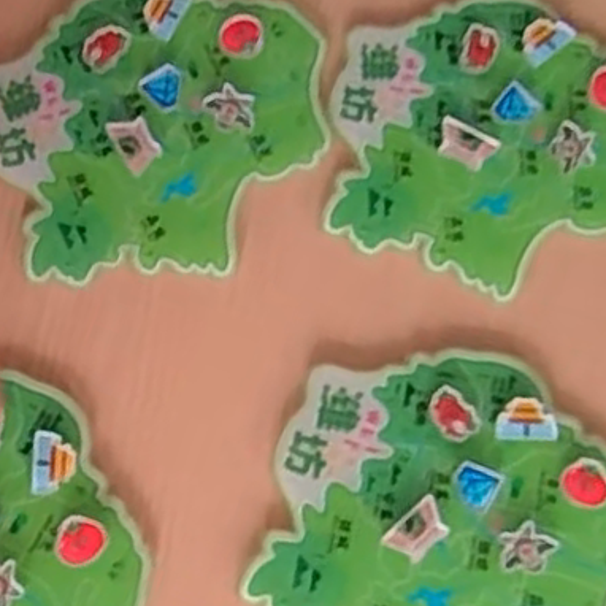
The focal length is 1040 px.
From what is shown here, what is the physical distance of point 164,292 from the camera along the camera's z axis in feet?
1.043

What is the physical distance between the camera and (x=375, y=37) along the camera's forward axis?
0.344m

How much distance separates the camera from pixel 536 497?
0.312m

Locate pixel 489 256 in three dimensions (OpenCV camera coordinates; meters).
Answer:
(0.058, -0.015, 0.331)

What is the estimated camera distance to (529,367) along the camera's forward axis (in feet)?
1.054

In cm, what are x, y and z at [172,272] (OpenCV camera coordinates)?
(-4.0, -1.0, 31.8)

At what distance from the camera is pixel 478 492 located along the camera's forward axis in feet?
1.011

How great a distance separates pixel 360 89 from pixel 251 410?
11.0cm

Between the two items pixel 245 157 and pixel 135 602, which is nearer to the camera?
pixel 135 602

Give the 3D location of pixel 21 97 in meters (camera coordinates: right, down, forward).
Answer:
(-0.090, -0.066, 0.326)

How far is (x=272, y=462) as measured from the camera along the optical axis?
309 mm

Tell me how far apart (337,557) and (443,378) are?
62 mm

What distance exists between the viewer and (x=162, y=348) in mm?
314

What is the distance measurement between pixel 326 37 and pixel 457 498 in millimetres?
153

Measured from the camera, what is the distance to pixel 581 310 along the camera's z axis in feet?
1.077

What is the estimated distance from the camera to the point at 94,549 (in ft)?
0.958

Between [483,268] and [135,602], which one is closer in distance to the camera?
[135,602]

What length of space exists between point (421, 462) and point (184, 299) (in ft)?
0.283

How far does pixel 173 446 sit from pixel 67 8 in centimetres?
14.6

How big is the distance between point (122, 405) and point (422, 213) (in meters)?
0.111
